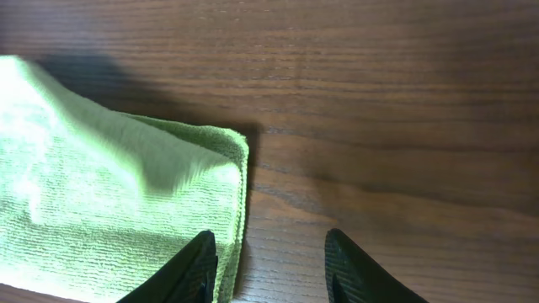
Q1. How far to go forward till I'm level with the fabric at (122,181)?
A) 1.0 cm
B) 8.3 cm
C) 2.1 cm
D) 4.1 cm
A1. B

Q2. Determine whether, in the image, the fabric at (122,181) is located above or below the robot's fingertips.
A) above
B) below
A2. A

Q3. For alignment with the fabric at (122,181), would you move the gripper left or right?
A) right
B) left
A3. B

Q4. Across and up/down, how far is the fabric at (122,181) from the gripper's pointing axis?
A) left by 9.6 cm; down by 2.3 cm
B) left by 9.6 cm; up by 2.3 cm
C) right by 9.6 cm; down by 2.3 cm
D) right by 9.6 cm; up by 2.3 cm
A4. A

